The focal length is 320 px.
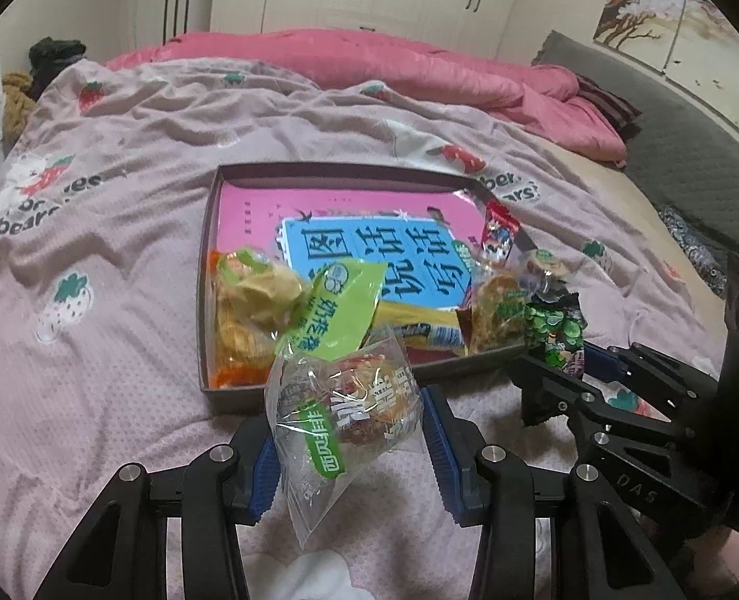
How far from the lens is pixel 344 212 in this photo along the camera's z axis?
302mm

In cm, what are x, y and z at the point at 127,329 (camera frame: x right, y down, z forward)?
(-15.8, 1.8, 16.9)

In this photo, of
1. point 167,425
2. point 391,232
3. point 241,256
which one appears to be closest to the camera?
point 167,425

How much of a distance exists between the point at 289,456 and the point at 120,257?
0.753ft

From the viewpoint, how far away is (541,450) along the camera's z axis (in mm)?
190

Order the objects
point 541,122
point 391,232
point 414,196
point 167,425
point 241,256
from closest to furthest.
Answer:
point 167,425 < point 241,256 < point 391,232 < point 414,196 < point 541,122

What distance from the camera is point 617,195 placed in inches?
29.04

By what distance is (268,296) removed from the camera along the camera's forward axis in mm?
162

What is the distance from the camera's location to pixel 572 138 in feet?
2.926

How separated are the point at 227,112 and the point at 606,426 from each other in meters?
0.513

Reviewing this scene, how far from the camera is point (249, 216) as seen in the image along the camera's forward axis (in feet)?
0.873

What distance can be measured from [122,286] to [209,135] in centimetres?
24.0

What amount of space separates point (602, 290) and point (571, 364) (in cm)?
25.5

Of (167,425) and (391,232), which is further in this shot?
(391,232)

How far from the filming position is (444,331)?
20.5cm

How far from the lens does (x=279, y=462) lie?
8.7cm

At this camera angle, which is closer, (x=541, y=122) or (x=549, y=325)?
(x=549, y=325)

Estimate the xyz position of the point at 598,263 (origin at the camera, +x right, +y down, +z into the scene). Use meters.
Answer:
(0.321, -0.053, 0.367)

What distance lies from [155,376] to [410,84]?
0.756 metres

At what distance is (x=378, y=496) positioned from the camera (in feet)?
0.502

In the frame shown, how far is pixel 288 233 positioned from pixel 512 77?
1400mm

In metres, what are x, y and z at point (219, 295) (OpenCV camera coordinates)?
(-0.090, -0.003, 0.178)

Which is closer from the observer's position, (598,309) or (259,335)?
(259,335)
